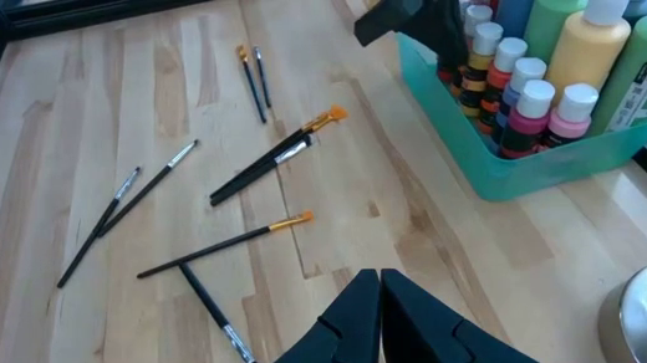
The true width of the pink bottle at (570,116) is 3.2 cm.
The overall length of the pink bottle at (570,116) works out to 5.3 cm.
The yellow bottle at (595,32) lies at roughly 31.6 cm from the camera.
